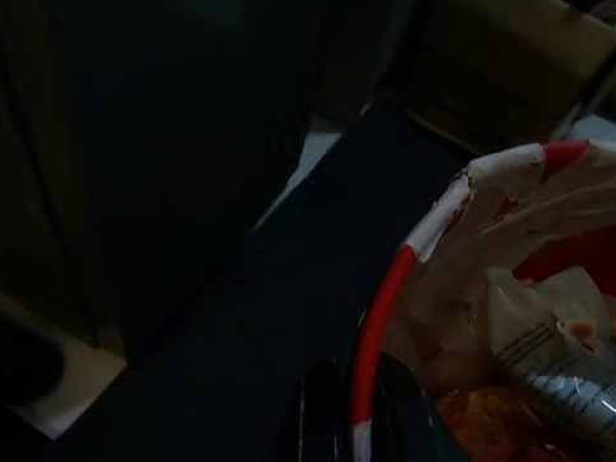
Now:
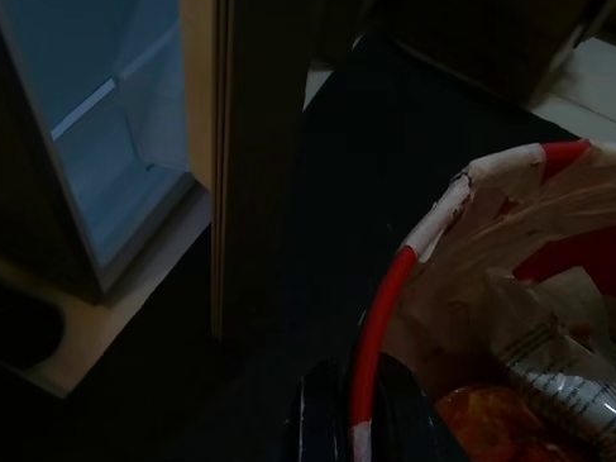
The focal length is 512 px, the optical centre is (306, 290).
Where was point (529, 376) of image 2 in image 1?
moved
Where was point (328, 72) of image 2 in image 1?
[336, 135]
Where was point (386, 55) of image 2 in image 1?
[393, 120]
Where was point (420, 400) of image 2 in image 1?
on the gripper
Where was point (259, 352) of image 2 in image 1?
[253, 404]
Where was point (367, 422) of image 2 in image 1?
on the gripper
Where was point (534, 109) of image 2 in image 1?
hidden
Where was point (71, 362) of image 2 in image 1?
[66, 403]
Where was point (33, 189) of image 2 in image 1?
[46, 237]
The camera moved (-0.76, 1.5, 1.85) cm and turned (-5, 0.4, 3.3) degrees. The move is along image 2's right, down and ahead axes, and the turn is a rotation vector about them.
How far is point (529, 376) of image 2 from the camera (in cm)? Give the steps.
In image 1: it moved, so can't triangulate
Depth ≈ 13.8 cm
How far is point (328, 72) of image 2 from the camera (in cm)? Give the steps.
In image 1: (336, 135)
Lens distortion: small
Without the rotation = (336, 135) rotated by (5, -0.4, -3.3) degrees = (323, 83)
Disparity in y = 83 - 72 = 11 px
Pixels from centre = 83 - 290 = -207 px
Depth = (focal length · move down - pixels from centre · move ahead) / disparity = (512 · 1.5 - (-207) · 1.85) / 11 = (768 - (-382.95)) / 11 = 1150.95 / 11 = 104.6 cm
